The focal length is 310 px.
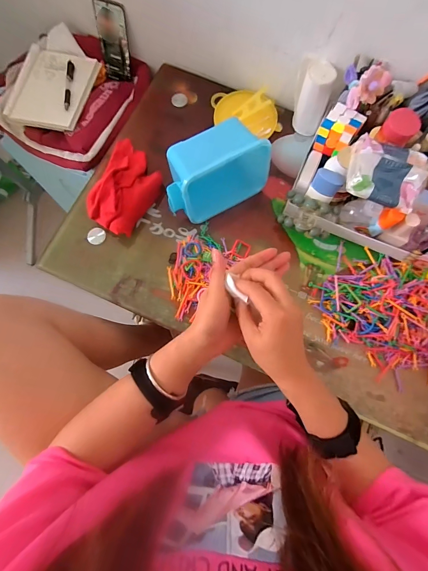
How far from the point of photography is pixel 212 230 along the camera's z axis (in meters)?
0.590

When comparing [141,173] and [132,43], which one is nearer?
[141,173]

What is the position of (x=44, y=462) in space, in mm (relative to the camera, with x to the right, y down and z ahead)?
(-175, 183, 316)

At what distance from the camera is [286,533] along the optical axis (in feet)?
0.842

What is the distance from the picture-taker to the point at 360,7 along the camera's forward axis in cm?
46.3

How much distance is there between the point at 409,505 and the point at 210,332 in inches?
10.22

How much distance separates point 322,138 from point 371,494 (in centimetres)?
51.4

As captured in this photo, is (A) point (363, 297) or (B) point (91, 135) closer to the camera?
(A) point (363, 297)

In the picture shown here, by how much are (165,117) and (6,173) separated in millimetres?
756

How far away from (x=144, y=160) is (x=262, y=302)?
43.8 centimetres

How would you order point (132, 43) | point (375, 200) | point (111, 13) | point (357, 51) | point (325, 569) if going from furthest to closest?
point (132, 43)
point (111, 13)
point (357, 51)
point (375, 200)
point (325, 569)

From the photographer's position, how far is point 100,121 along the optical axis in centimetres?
67.1

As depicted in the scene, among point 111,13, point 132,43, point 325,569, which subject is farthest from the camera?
point 132,43

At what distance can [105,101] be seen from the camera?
2.239ft

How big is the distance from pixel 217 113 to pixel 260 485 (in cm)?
64.6

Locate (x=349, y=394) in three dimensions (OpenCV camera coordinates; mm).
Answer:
(230, 184, 518)

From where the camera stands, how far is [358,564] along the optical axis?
0.218 m

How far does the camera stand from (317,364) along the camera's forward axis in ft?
1.737

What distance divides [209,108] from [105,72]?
0.279 meters

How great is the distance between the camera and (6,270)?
1.374 m

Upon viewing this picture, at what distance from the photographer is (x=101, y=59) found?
708mm

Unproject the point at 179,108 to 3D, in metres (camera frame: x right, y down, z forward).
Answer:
(-0.074, -0.382, 0.661)
